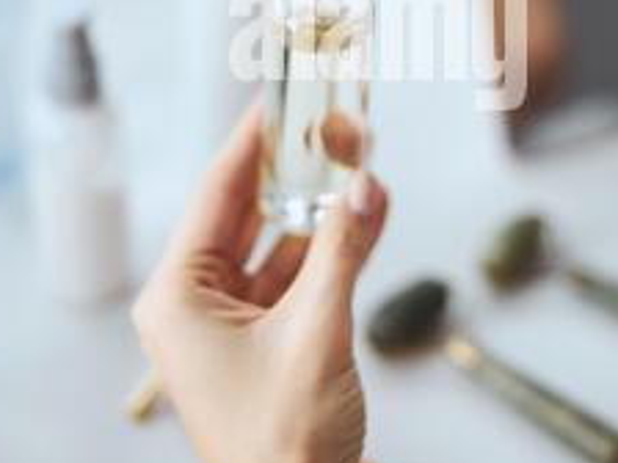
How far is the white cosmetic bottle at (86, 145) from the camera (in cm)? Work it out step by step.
Endpoints: (64, 24), (97, 305)
Real size ≈ 12.0 cm
Apparent size = √((97 − 64)² + (305 − 24)²) = 283 px
Focal length ≈ 1880 px
Distance from the camera = focal length × real size ÷ apparent size = 1880 × 12.0 ÷ 283 = 79.7 cm
